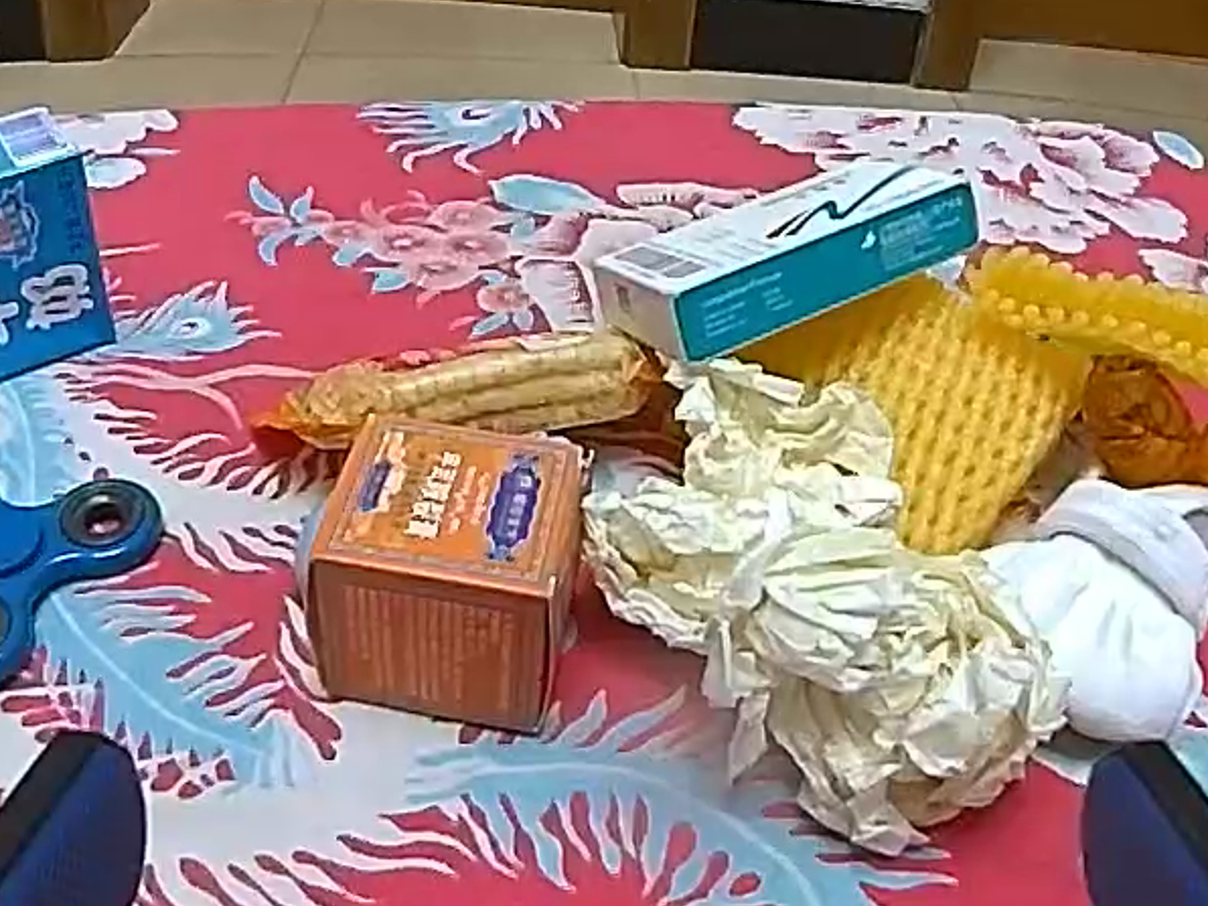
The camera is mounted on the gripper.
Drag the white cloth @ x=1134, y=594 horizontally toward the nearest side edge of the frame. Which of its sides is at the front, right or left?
right
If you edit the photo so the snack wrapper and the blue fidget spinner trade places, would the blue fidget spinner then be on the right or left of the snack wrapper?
right
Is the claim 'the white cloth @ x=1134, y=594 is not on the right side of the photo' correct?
no
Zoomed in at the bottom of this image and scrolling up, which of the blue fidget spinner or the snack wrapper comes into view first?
the blue fidget spinner
